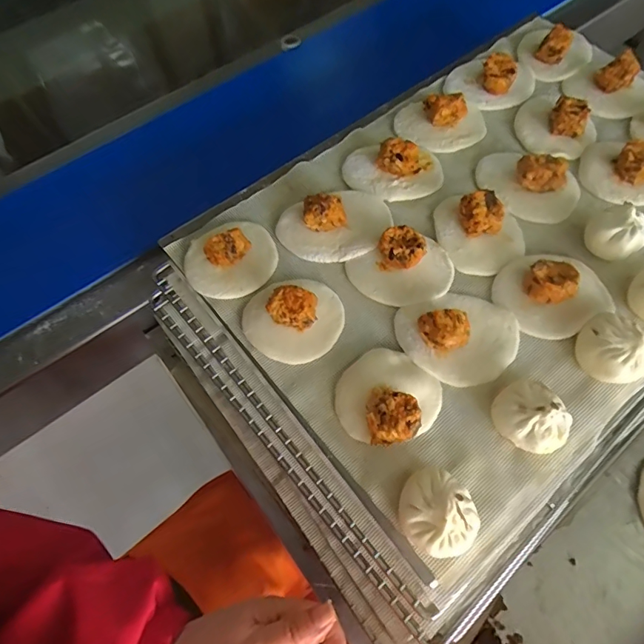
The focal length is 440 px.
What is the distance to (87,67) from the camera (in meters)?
1.641

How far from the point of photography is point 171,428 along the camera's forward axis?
4.139 feet

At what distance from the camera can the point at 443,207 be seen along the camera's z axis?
0.457 meters

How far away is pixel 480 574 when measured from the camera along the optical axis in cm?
33.5

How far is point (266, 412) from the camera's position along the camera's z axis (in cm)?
39.5

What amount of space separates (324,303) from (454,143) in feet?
0.820

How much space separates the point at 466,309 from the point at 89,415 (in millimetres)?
1137

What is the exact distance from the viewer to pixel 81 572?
28.5cm

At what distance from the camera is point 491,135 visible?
0.500 meters

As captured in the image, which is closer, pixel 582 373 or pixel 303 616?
pixel 303 616

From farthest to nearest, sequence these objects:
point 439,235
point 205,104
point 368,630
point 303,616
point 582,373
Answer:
point 205,104 → point 439,235 → point 582,373 → point 368,630 → point 303,616

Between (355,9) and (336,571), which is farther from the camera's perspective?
(355,9)

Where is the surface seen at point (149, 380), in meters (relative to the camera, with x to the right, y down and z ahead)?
(-0.476, 0.160, 1.210)

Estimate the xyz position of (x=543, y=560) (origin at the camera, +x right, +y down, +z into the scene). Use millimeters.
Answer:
(209, 225, 414)

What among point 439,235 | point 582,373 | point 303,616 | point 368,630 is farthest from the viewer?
point 439,235

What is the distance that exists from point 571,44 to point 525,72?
0.071 meters

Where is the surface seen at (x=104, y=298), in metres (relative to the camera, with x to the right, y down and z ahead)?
(-0.251, -0.027, 0.507)

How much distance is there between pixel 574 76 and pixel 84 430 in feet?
4.312

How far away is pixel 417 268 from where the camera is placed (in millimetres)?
416

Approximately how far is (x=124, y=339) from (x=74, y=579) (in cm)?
29.0

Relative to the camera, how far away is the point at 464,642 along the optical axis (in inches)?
14.71

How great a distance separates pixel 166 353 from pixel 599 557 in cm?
49.1

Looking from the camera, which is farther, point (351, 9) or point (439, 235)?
point (351, 9)
